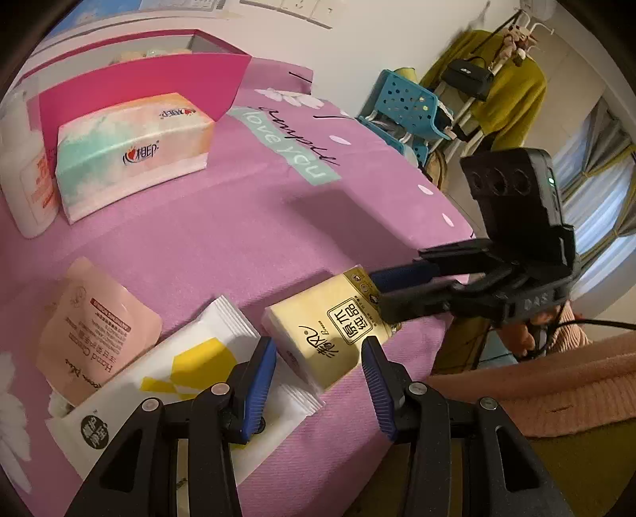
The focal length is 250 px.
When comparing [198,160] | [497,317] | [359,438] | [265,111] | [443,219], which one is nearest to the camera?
[497,317]

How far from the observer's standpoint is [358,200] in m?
0.26

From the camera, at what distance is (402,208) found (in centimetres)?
29.4

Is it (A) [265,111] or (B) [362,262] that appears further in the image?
(A) [265,111]

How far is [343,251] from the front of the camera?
202 millimetres

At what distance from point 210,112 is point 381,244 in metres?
0.25

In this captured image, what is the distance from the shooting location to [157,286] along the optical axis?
4.77 inches

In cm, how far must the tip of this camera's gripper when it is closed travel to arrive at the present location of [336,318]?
1.6

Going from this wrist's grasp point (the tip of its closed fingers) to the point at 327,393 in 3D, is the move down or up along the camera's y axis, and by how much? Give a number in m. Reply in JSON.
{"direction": "down", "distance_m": 0.033}

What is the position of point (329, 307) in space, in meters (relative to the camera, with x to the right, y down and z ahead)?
(0.005, 0.016, 0.135)

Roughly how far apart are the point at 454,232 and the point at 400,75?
2.092ft

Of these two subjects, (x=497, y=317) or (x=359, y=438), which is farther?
(x=359, y=438)

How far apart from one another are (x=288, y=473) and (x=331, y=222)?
0.641 ft

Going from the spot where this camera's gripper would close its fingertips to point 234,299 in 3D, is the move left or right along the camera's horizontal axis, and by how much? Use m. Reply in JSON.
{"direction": "left", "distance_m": 0.051}

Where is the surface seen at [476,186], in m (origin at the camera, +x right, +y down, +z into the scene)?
(0.130, -0.077, 0.163)

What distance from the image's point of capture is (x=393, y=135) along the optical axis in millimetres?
727

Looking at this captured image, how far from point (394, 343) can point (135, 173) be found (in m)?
0.23

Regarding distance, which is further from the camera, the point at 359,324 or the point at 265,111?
the point at 265,111

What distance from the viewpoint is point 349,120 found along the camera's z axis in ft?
1.31

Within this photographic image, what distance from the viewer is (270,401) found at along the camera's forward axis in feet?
0.35

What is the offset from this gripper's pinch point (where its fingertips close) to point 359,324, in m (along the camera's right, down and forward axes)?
(0.023, -0.009, 0.005)

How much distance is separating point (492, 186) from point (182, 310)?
0.751 feet

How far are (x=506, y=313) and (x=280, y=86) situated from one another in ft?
1.92

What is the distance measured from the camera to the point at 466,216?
169.7 centimetres

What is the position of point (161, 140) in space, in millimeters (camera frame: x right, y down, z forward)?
(-109, -96, 123)

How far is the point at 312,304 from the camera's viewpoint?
0.13m

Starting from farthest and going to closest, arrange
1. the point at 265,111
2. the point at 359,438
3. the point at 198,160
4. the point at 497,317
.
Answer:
the point at 265,111 > the point at 198,160 > the point at 359,438 > the point at 497,317
